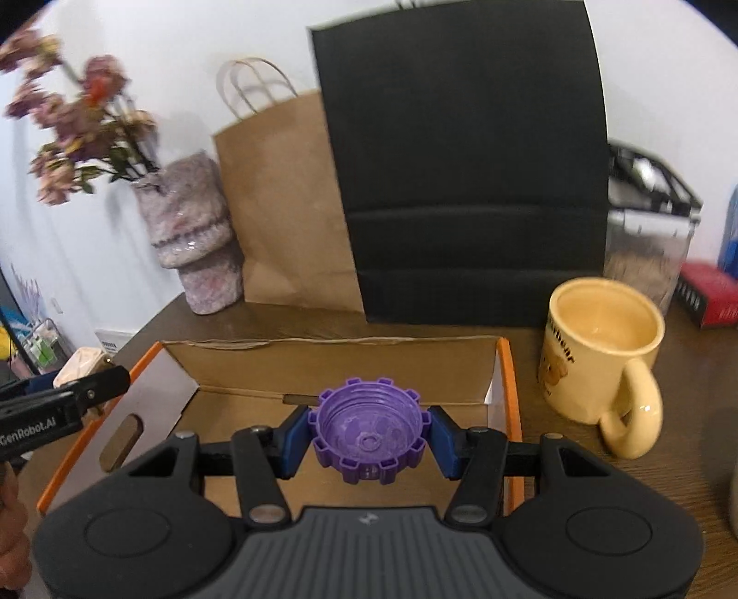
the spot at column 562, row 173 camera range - 230 mm
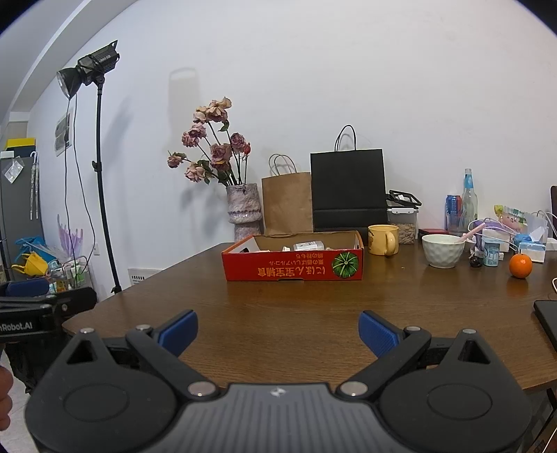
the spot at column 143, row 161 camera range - 1211 mm
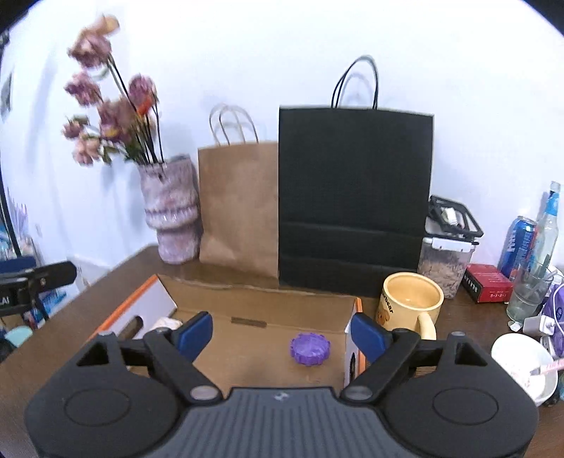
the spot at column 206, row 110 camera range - 512 mm
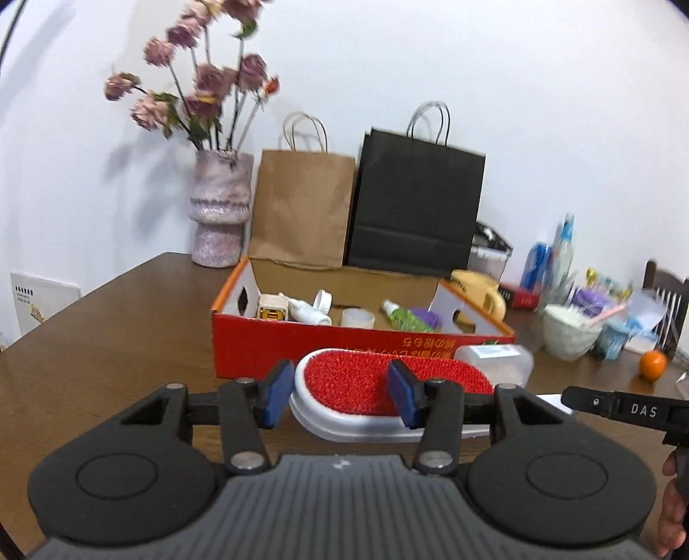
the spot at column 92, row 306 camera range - 360 mm
